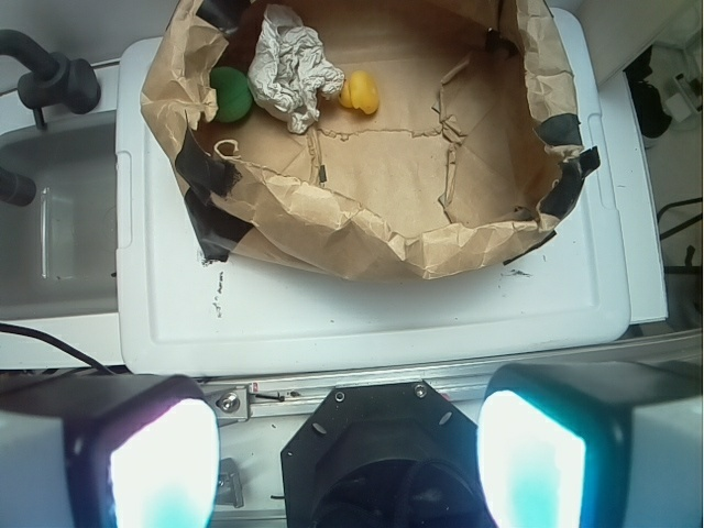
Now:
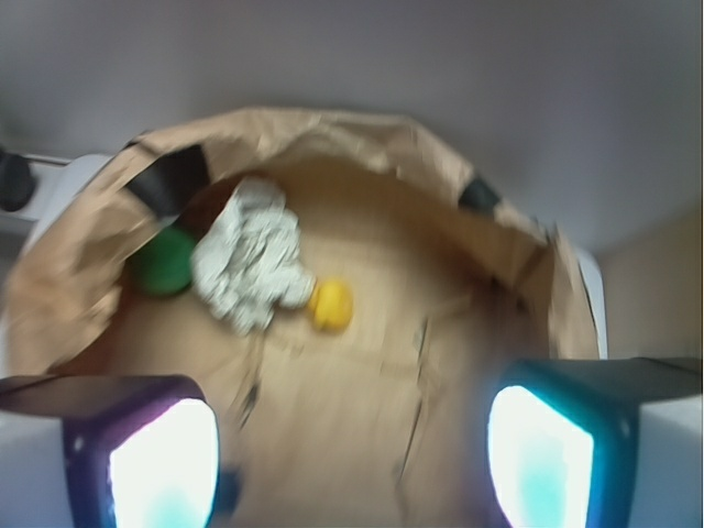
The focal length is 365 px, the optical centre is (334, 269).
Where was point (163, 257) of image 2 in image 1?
[227, 88]
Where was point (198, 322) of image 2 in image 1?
[266, 134]
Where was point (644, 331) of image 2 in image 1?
[614, 49]
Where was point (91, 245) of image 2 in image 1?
[189, 59]
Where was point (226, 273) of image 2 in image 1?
[277, 82]
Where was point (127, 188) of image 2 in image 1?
[198, 14]
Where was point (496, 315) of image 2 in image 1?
[495, 69]
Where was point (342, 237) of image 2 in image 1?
[356, 42]
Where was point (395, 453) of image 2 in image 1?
[436, 189]
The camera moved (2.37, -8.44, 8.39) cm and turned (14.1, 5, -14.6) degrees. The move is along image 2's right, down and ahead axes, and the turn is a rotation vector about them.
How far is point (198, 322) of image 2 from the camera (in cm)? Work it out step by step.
Match in image 1: (266, 134)
Lens distortion: small
With the camera's turn undone = (266, 134) rotated by (-14.1, -5, 14.6) degrees = (262, 211)
Disparity in y = 211 − 322 = -111 px
Pixels from centre = 211 − 269 = -58 px
Depth = (focal length × move down − pixels from centre × move ahead) ÷ disparity = (365 × (-8.44) − (-58) × 8.39) ÷ (-111) = (-3080.6 − (-486.62)) ÷ (-111) = -2593.98 ÷ (-111) = 23.4 cm
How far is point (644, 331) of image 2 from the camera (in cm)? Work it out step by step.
Match in image 1: (614, 49)
Lens distortion: too large to triangulate
Depth by eye ≈ 21.3 cm
